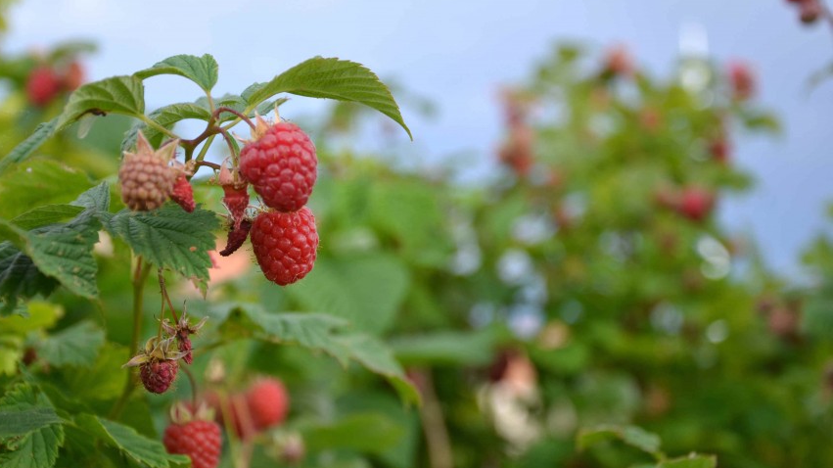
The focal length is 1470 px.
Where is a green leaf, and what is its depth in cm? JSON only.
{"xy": [318, 340], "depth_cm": 43.8}
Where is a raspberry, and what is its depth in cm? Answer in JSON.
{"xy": [281, 165], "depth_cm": 33.8}
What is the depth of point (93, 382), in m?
0.439
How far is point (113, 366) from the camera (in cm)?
43.8
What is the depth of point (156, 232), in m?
0.348
